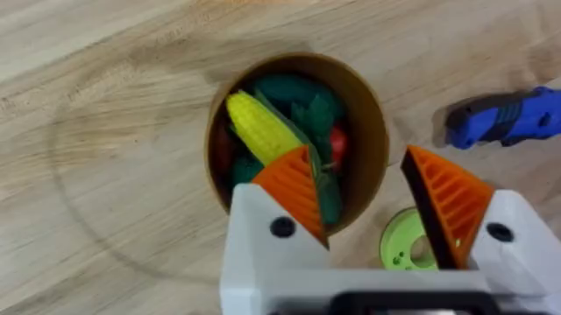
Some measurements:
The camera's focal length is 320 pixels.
Q: I'm wondering how far the spot at pixel (214,234) is from the bucket at (372,131).
A: 18.4 cm
Q: How far back from the lens is the bucket at (372,131)?
A: 27.9 cm
Q: Let me know the depth of the spot at pixel (214,234).
A: 32.4 cm
Q: Let me check the distance from the spot at pixel (49,194) to the spot at pixel (371,257).
A: 33.0 cm
